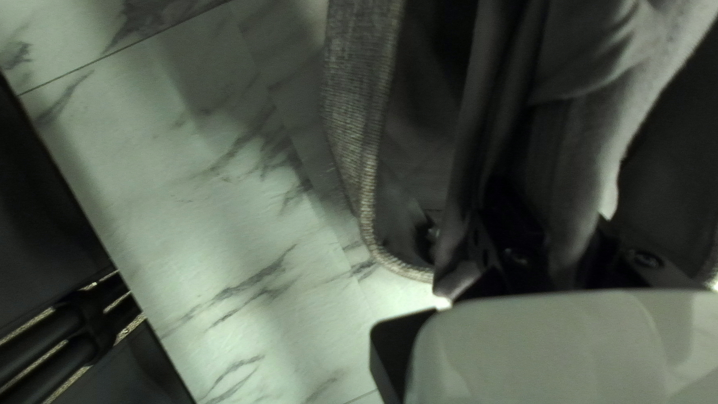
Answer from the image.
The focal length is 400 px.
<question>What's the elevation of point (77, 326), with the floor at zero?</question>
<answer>2.9 cm.</answer>
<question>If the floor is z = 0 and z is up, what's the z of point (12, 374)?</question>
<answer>8.1 cm.</answer>
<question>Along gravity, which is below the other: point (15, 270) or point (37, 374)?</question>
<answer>Point (15, 270).</answer>
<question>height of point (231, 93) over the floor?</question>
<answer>0.0 cm.</answer>
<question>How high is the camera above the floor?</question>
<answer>29.5 cm.</answer>
